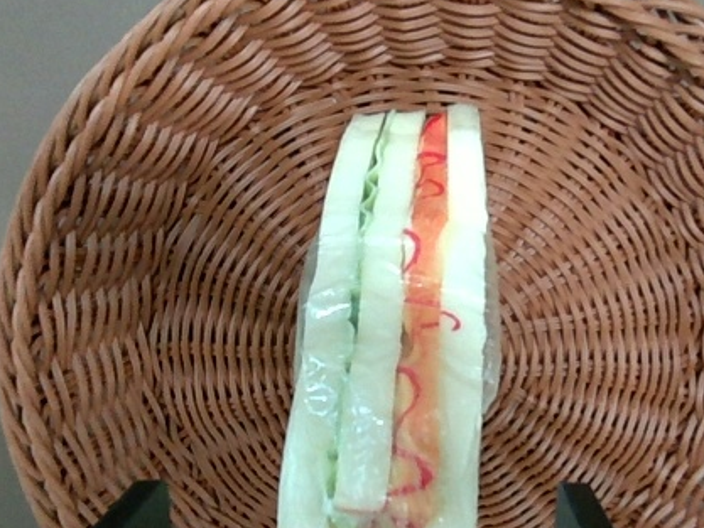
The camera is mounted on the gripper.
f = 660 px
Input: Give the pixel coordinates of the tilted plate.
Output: This photo doesn't show any tilted plate.
